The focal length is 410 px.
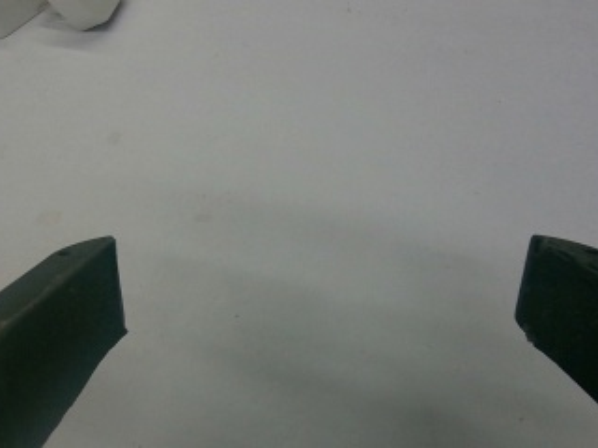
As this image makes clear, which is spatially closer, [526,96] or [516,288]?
[516,288]

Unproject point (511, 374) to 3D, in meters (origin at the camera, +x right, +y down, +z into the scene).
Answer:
(0.063, 0.045, 0.123)

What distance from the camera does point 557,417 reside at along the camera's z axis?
118 millimetres

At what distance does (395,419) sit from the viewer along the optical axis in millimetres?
117

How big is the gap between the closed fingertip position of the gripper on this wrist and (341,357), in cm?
3.8

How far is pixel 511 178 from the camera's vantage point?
0.16 metres

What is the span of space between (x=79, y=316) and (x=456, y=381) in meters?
0.10

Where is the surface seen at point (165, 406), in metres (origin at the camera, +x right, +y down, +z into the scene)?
(-0.039, 0.054, 0.117)

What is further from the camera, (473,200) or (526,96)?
(526,96)

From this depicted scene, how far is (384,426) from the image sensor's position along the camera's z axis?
11.6 cm

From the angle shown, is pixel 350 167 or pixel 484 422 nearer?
pixel 484 422

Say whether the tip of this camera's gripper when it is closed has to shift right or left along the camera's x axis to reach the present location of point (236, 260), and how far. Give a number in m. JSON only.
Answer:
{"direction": "left", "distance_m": 0.025}

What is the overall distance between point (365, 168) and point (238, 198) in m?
0.05

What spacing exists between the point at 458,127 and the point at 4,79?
0.21 meters

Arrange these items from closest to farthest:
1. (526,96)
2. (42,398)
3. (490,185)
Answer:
(42,398) → (490,185) → (526,96)

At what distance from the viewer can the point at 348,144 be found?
0.550 ft

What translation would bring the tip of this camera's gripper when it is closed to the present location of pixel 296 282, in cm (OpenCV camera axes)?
(-0.4, 1.3, 2.5)

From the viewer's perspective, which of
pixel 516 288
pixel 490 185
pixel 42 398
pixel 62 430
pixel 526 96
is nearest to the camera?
pixel 42 398

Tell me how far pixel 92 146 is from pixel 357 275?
0.398 ft

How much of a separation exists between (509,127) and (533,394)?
0.11 meters

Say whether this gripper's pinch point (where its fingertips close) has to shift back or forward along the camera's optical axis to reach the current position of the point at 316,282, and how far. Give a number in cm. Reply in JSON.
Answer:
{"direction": "forward", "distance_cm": 2.5}

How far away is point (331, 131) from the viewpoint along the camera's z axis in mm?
171

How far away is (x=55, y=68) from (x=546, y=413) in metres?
0.24

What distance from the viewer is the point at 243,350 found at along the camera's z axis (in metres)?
0.13

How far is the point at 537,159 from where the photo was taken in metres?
0.17

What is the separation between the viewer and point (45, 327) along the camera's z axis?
0.06 metres

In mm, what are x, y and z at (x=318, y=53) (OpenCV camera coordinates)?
(9, -83, 196)
